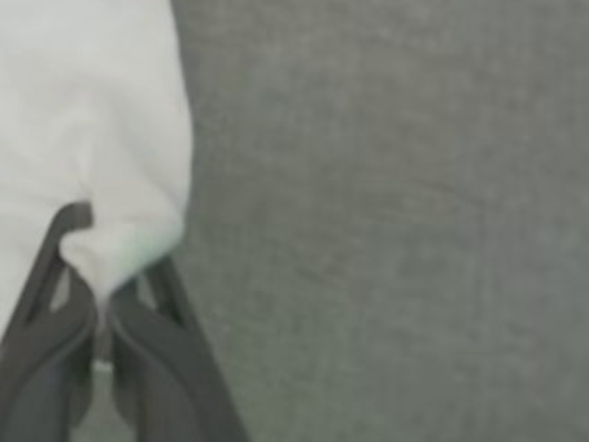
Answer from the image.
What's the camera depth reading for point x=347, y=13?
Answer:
16.6 centimetres
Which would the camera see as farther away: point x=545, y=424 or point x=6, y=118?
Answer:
Point x=545, y=424
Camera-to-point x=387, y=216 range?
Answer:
16.6 centimetres
